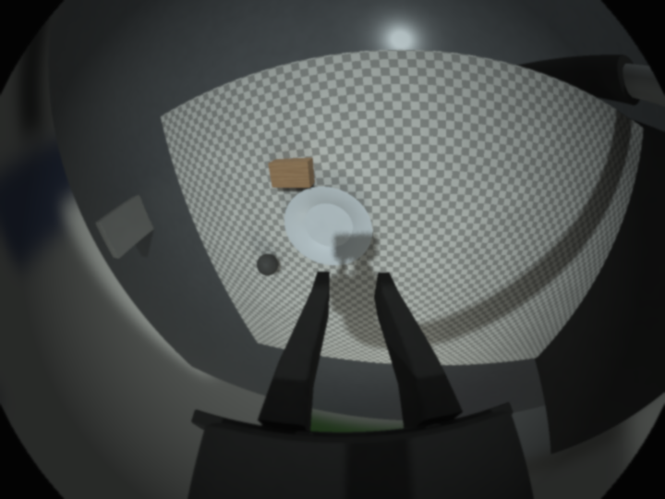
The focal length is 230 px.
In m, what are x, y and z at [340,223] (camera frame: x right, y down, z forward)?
(0.012, -0.042, 0.359)

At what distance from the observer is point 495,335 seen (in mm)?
442

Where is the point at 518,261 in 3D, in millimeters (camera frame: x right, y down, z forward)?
(341, 23, 319)

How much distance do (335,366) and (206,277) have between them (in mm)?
1598

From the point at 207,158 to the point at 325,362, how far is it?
234.0 cm

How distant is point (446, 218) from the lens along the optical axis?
1.034 feet

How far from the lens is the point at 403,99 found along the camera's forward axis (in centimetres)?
23.5

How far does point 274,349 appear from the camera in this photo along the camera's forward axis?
2330mm

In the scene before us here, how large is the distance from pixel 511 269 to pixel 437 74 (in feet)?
1.147

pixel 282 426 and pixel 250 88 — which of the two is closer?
pixel 282 426

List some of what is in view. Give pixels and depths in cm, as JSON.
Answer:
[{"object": "ball", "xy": [267, 264], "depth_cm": 40.8}, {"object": "plate", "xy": [328, 225], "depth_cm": 36.8}, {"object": "block", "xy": [292, 173], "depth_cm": 30.5}]

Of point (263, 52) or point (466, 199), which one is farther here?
point (263, 52)

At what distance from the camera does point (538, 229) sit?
0.275m

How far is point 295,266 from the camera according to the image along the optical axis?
0.444 m

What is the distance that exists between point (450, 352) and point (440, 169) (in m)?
0.483

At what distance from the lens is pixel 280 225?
1.294 feet

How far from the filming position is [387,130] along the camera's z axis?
264 mm

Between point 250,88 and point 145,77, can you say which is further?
point 145,77
